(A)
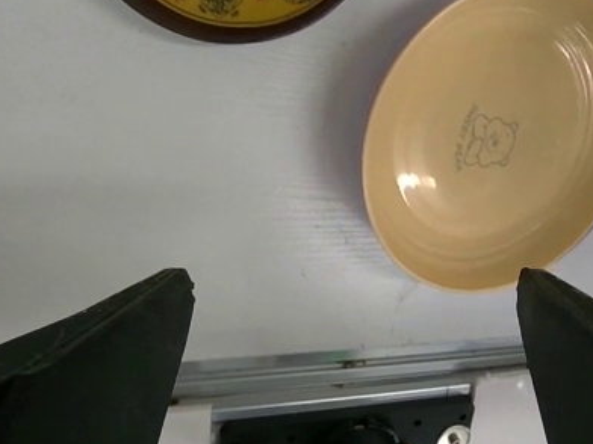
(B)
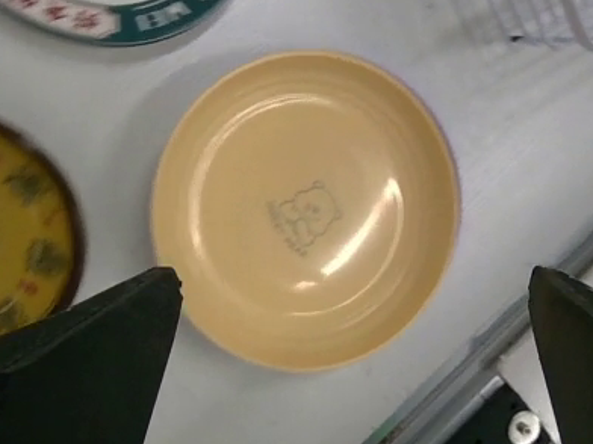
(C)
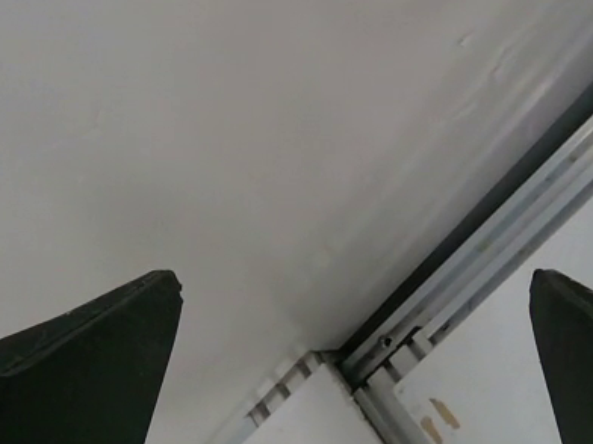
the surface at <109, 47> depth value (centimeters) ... 23.1
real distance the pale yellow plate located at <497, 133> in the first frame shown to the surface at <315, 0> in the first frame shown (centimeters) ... 15.0
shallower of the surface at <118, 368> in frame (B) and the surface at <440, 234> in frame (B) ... surface at <118, 368> in frame (B)
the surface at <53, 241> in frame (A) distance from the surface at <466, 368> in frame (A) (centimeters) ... 30.7
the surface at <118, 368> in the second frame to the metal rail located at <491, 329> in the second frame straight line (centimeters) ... 37.4
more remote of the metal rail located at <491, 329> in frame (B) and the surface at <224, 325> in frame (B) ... metal rail located at <491, 329> in frame (B)
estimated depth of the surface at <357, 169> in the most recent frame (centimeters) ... 38.5
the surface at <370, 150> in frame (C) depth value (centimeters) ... 37.5
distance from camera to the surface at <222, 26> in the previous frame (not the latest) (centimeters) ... 37.7
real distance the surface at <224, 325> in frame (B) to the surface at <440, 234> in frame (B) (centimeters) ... 15.6
